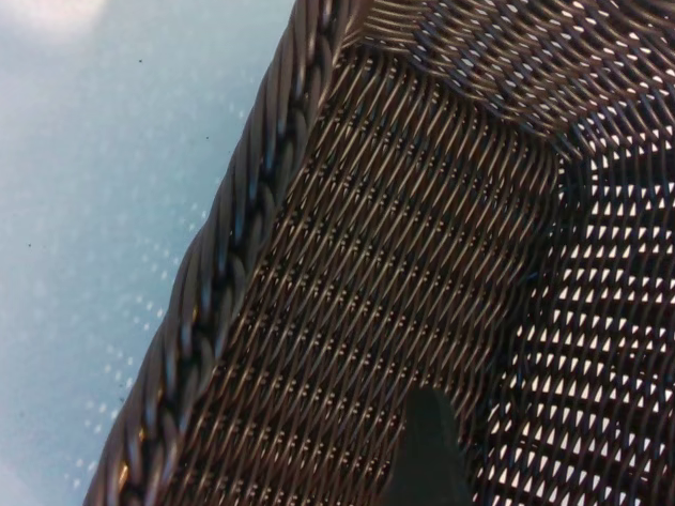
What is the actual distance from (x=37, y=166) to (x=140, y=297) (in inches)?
2.43

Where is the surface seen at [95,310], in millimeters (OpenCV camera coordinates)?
(-92, 22, 213)

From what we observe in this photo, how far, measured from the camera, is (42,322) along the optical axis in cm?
20.7

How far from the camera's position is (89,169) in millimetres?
215

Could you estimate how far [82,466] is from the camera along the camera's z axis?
20.8 centimetres

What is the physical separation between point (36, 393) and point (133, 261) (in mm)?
57

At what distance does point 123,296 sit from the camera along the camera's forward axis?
0.709 ft

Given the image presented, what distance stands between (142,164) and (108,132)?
1.7 cm

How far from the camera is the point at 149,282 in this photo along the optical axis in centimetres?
21.9

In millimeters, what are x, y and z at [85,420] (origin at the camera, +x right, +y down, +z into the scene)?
(-94, 62, 210)

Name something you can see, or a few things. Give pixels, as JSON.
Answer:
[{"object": "dark brown woven wicker basket", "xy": [424, 265]}]

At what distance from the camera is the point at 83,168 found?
8.43 inches

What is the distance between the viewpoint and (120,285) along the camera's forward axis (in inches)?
8.51

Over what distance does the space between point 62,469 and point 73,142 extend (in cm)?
12.1

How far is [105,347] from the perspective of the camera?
0.700ft
